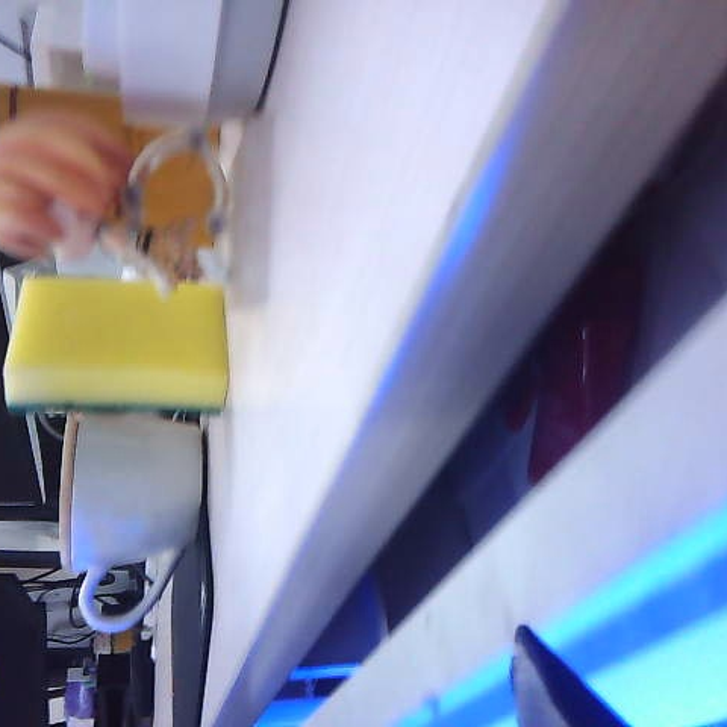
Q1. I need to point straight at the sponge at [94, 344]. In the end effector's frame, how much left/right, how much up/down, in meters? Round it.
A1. Shift 0.09 m to the left and 0.08 m down.

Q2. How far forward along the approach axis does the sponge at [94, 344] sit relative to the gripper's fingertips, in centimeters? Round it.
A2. About 22 cm along the axis.

